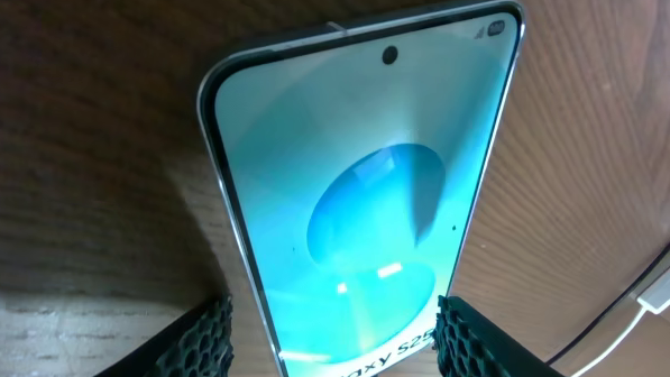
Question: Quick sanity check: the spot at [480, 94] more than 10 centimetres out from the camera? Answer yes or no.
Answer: no

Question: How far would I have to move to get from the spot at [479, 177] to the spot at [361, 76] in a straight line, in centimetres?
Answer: about 5.5 centimetres

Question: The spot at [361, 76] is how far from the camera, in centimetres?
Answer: about 6.6 centimetres

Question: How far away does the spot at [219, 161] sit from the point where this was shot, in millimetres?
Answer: about 63 millimetres

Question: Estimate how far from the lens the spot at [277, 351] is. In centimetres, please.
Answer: about 11.0 centimetres

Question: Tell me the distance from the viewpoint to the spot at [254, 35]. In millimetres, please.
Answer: about 61 millimetres

